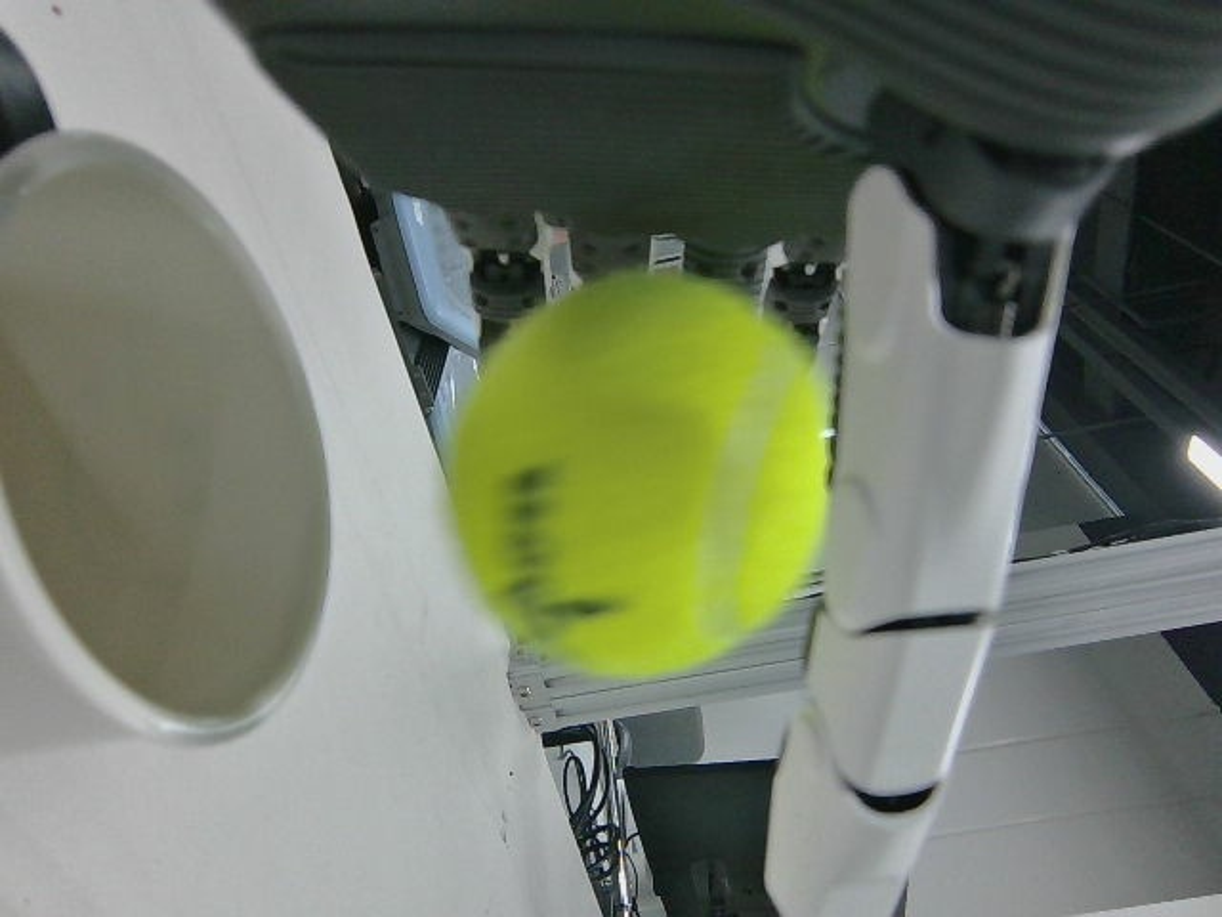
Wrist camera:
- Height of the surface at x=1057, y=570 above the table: 38.9 cm.
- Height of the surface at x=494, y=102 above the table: 15.5 cm.
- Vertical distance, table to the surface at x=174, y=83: 0.0 cm.
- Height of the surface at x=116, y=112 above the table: 0.0 cm.
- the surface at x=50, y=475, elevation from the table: 3.6 cm.
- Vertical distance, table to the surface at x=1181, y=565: 46.6 cm.
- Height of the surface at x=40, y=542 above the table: 3.5 cm.
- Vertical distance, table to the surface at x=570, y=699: 4.3 cm.
